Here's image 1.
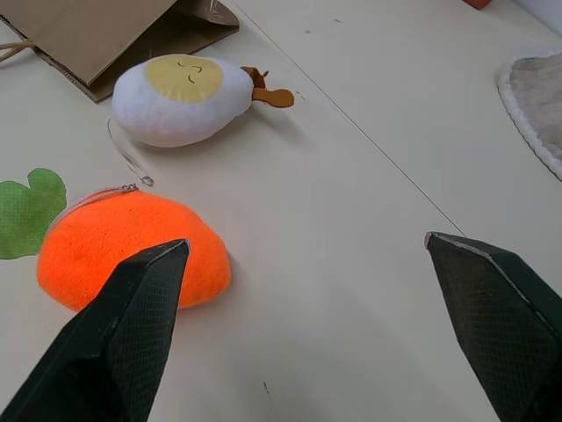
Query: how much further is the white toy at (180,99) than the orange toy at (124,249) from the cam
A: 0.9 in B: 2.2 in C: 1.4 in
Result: B: 2.2 in
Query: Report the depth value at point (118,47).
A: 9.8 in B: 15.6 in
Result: A: 9.8 in
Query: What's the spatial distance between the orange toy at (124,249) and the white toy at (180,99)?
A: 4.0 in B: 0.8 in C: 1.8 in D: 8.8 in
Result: A: 4.0 in
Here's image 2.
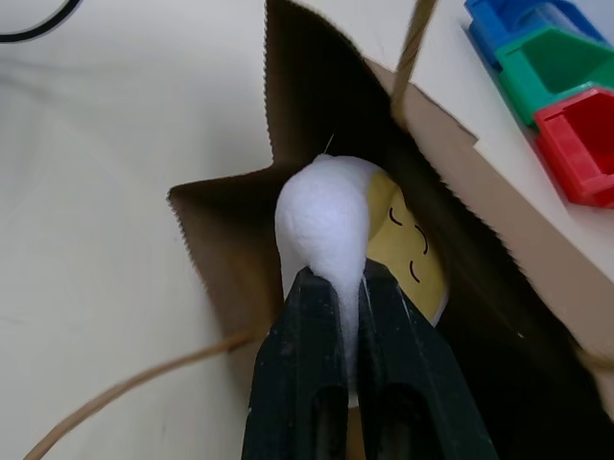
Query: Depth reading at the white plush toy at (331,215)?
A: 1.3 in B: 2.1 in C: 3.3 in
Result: C: 3.3 in
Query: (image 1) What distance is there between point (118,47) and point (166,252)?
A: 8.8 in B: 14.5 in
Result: A: 8.8 in
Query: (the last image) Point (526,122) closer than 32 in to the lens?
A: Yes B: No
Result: A: Yes
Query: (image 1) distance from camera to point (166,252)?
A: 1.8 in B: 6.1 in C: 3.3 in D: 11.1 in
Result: C: 3.3 in
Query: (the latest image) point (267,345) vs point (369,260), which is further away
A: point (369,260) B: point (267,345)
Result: A: point (369,260)
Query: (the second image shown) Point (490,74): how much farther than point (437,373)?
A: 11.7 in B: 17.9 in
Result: B: 17.9 in
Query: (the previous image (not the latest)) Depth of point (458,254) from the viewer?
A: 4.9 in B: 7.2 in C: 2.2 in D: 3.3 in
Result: D: 3.3 in
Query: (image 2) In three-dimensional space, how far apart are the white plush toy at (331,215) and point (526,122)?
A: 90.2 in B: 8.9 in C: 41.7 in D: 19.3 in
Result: D: 19.3 in
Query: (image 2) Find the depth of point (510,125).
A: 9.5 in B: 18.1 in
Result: B: 18.1 in
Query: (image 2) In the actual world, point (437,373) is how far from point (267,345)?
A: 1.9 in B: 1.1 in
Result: B: 1.1 in
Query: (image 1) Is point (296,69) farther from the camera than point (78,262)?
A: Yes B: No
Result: A: Yes
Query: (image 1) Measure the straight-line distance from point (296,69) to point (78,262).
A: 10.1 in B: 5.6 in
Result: A: 10.1 in
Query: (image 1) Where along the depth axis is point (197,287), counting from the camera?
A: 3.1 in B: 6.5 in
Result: B: 6.5 in
